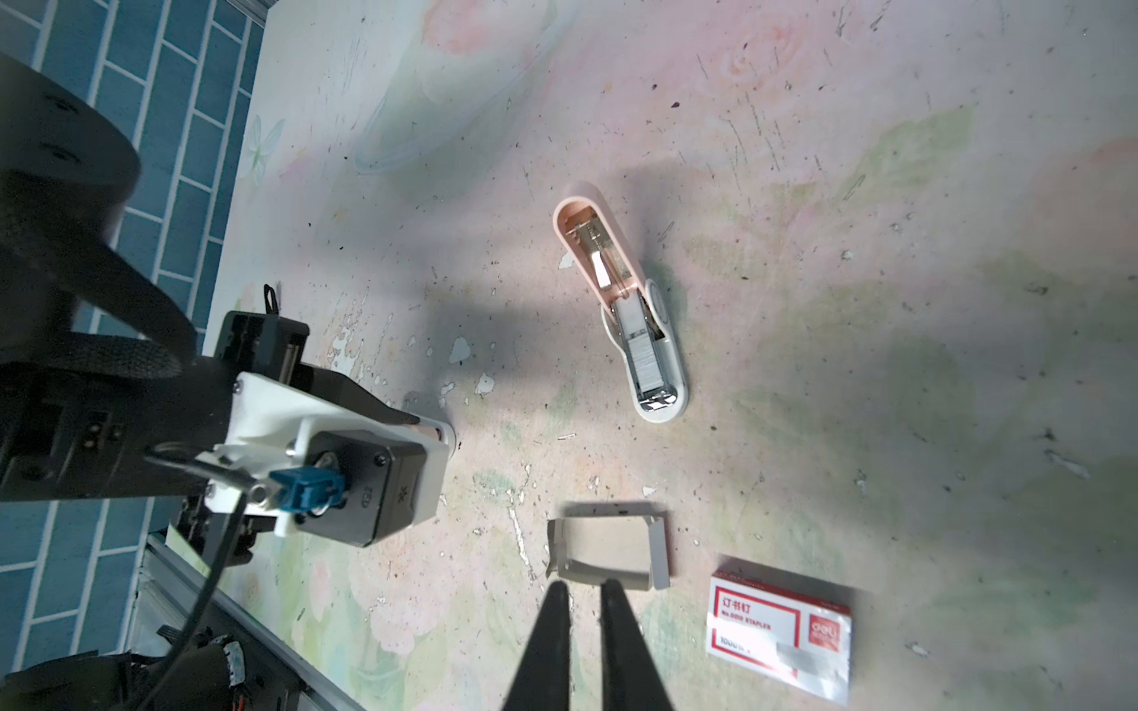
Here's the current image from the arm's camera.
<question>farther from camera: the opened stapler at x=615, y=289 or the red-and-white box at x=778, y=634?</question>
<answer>The opened stapler.</answer>
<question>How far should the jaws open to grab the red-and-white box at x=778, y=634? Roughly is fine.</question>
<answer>3 centimetres.</answer>
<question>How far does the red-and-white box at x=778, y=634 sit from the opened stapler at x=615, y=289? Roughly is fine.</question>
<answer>16 centimetres.</answer>
